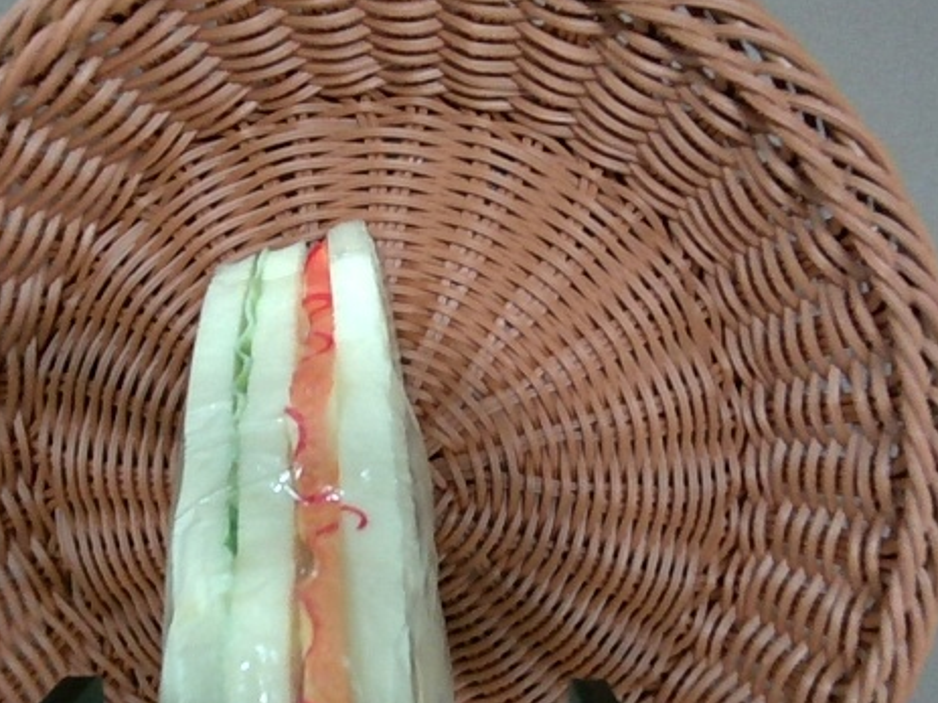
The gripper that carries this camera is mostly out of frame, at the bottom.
| side offset from the gripper to the sandwich at (x=300, y=592) | Left 0.007m. |
| the basket at (x=701, y=367) horizontal side vs hand | Right. |
| depth reading for the basket at (x=701, y=367) | 0.230m. |
